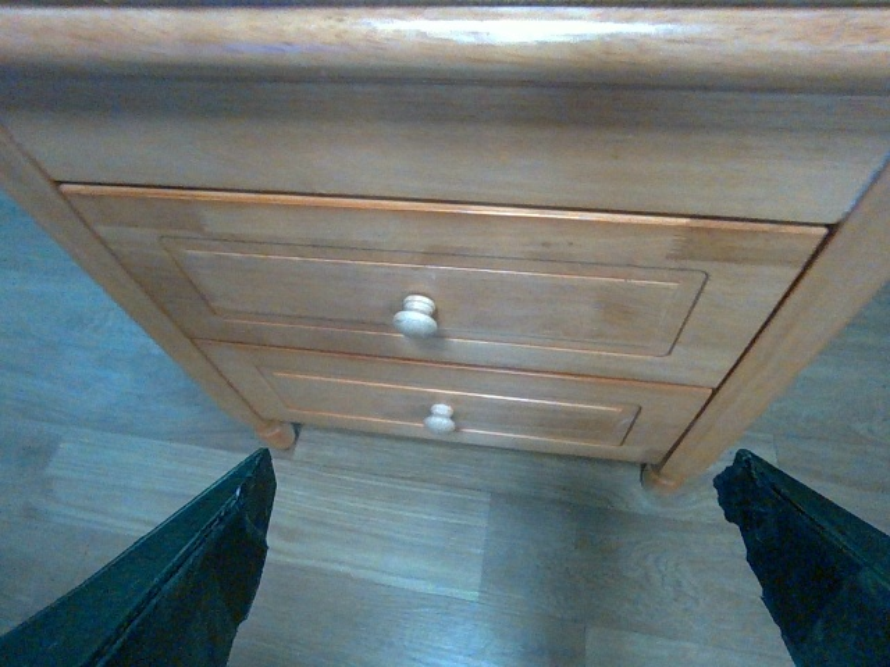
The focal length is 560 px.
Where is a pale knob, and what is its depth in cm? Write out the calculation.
Position in the image: (415, 323)
Endpoints: (415, 295), (415, 336)
Size in the image = 336 - 295 = 41 px
Real size ~ 2.3 cm
Distance = focal length * real size / size in the image = 560 * 2.3 / 41 = 31.4 cm
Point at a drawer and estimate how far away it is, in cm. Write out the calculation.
Position in the image: (498, 409)
Endpoints: (233, 383), (686, 426)
Size in the image = sqrt((686 - 233)**2 + (426 - 383)**2) = 455 px
Real size ~ 36.6 cm
Distance = focal length * real size / size in the image = 560 * 36.6 / 455 = 45.0 cm
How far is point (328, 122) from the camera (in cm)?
22.3
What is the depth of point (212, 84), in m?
0.216
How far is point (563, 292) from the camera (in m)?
0.292
